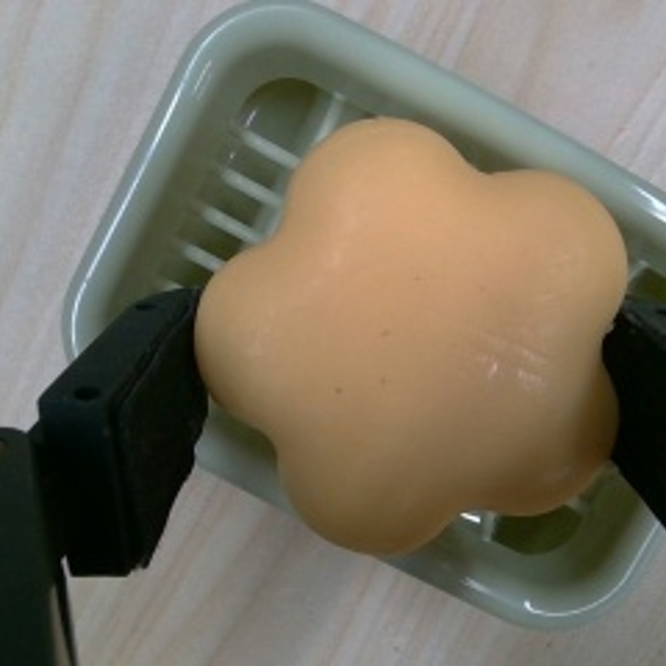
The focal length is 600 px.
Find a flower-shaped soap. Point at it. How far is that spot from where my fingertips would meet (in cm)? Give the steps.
Where the fingertips would meet: at (412, 344), depth ≈ 11.2 cm
Flower-shaped soap: at (400, 328), depth ≈ 7.4 cm
Forward = object depth − fingertip depth = 7.4 − 11.2 = -3.8 cm
Right of the fingertips ≈ -0.5 cm
Down from the fingertips ≈ -0.3 cm
Distance = √(forward² + right² + down²) = √((-3.8)² + (-0.5)² + (-0.3)²) = 3.8 cm
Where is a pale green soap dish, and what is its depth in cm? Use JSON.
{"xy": [287, 73], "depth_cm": 11.8}
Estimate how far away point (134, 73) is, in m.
0.139
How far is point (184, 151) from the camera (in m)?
0.113
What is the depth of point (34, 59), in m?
0.139
